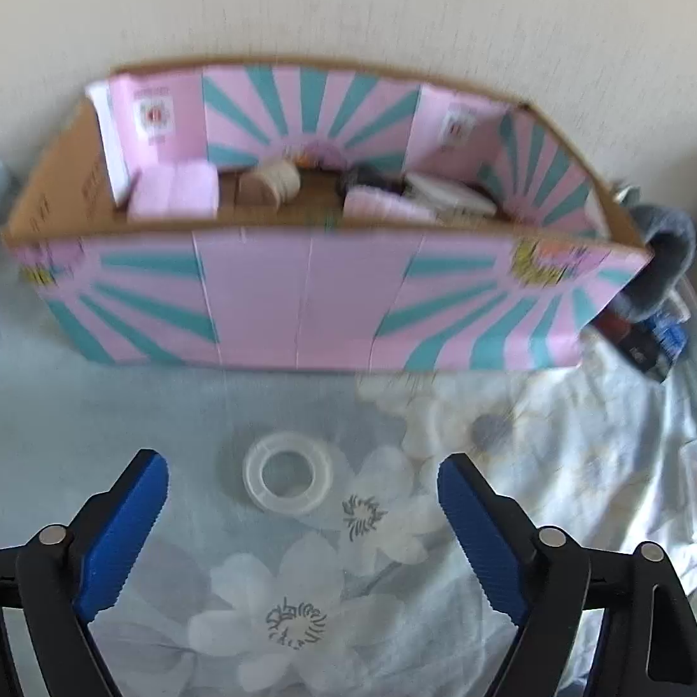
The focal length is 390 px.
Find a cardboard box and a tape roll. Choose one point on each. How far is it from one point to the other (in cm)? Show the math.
Cardboard box: pixel (298, 288), depth ≈ 16.0 cm
Tape roll: pixel (316, 455), depth ≈ 19.5 cm
Offset across the image ≈ 7.9 cm
Depth offset = 19.5 - 16.0 = 3.5 cm
Total distance = √(offset across the image² + depth offset²) = √(7.9² + 3.5²) = 8.6 cm
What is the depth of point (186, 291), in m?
0.155
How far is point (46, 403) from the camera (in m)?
0.192
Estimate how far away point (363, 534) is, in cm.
18.0
